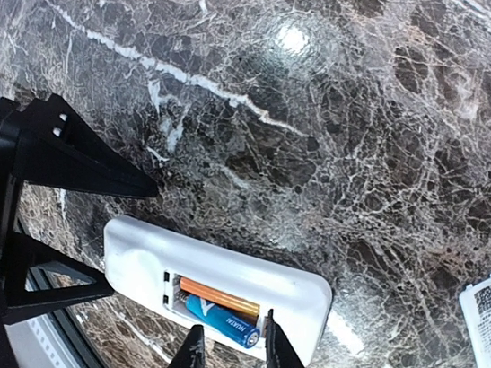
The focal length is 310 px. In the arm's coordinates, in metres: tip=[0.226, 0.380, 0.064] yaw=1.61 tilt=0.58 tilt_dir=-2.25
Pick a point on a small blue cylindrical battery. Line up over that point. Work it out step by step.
Small blue cylindrical battery: at (209, 312)
Spot straight below the gripper: (268, 300)
Gap right in the image ~ -0.027 m
Gap up in the image ~ -0.012 m
Image right, in the arm's axes = (cos(yaw), sin(yaw)) = (cos(1.61), sin(1.61)) = (-0.039, 0.999)
Image up, in the arm's axes = (-sin(yaw), cos(yaw)) = (-0.999, -0.039)
Move = gap right * image right + gap up * image up = -0.027 * (-0.039, 0.999) + (-0.012) * (-0.999, -0.039) = (0.013, -0.027) m
New position = tip + move = (0.226, 0.380) + (0.013, -0.027) = (0.239, 0.353) m
Length of the move = sqrt(0.013**2 + (-0.027)**2) = 0.030 m
Already lined up (within 0.02 m)? 0.030 >= 0.02, so no
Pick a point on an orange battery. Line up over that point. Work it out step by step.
Orange battery: at (207, 293)
Spot straight below the gripper: (268, 300)
Gap right in the image ~ -0.030 m
Gap up in the image ~ -0.003 m
Image right, in the arm's axes = (cos(yaw), sin(yaw)) = (cos(1.61), sin(1.61)) = (-0.039, 0.999)
Image up, in the arm's axes = (-sin(yaw), cos(yaw)) = (-0.999, -0.039)
Move = gap right * image right + gap up * image up = -0.030 * (-0.039, 0.999) + (-0.003) * (-0.999, -0.039) = (0.004, -0.030) m
New position = tip + move = (0.226, 0.380) + (0.004, -0.030) = (0.230, 0.350) m
Length of the move = sqrt(0.004**2 + (-0.030)**2) = 0.030 m
Already lined up (within 0.02 m)? 0.030 >= 0.02, so no
